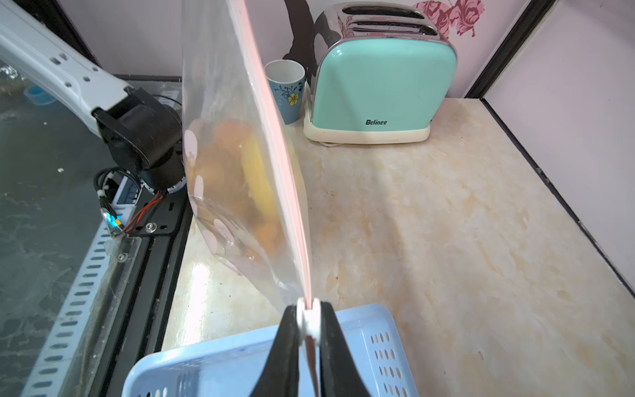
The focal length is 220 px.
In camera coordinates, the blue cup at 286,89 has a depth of 42 cm.
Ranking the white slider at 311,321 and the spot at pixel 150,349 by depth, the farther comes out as the spot at pixel 150,349.
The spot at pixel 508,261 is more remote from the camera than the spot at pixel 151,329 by 8 cm.
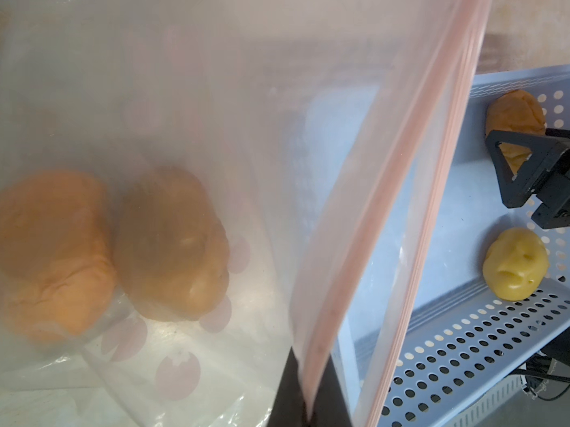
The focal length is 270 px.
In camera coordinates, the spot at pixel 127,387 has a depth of 21 cm.
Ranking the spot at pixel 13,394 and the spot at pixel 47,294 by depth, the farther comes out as the spot at pixel 13,394.
